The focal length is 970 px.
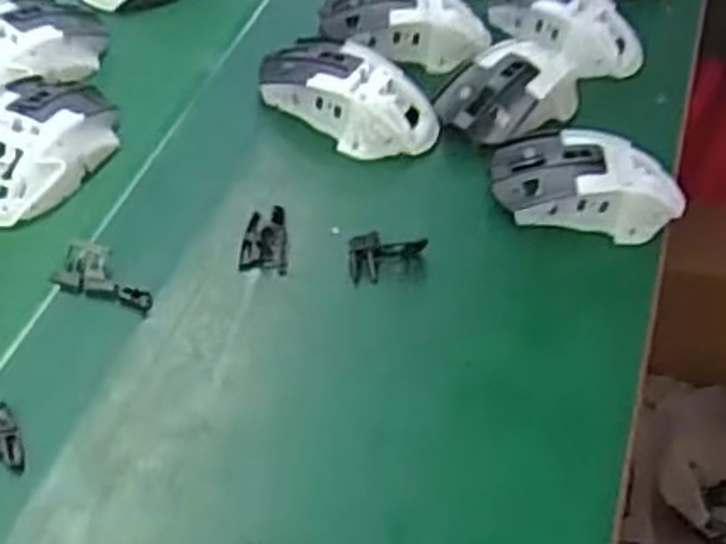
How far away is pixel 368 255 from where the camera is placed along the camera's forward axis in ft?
1.718

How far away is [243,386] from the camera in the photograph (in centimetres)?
47.5

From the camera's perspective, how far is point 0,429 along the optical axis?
43.7cm

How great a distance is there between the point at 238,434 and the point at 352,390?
62 millimetres

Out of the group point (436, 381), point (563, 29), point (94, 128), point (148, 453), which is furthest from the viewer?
point (563, 29)

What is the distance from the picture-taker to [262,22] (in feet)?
2.160

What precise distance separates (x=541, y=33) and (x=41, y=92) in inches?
12.88

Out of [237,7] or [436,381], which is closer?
[436,381]

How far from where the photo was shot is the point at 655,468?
3.313ft

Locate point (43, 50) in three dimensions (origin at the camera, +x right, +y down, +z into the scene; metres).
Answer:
(-0.196, -0.136, 0.590)

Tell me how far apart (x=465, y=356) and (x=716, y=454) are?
0.651m

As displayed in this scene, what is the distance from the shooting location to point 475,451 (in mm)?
465

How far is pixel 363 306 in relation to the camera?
0.517 metres

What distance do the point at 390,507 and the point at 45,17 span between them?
37.4 centimetres

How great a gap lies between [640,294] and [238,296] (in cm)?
22.0

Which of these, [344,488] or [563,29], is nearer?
[344,488]

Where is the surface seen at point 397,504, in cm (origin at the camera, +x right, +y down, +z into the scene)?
(1.6, 10.7, 44.6)

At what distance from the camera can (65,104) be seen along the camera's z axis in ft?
1.814

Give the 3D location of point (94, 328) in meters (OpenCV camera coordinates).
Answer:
(-0.134, 0.028, 0.482)

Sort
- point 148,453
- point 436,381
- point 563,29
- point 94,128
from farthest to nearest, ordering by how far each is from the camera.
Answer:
point 563,29 > point 94,128 > point 436,381 > point 148,453

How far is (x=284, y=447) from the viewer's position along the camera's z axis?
45.6cm

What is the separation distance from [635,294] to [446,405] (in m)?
0.133

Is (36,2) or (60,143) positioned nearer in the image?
(60,143)
